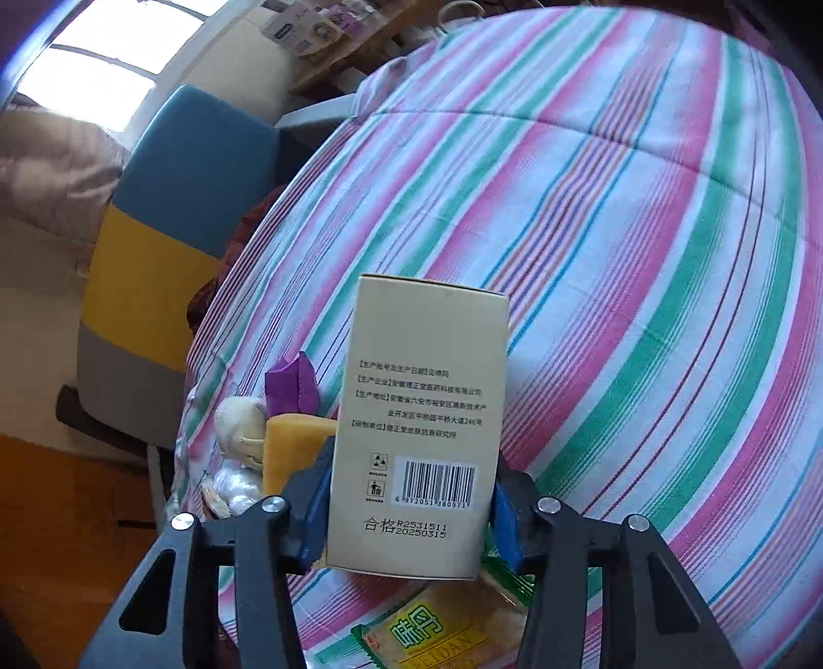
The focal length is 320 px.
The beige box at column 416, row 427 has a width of 0.05 m.
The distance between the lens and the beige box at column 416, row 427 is 0.09 m.
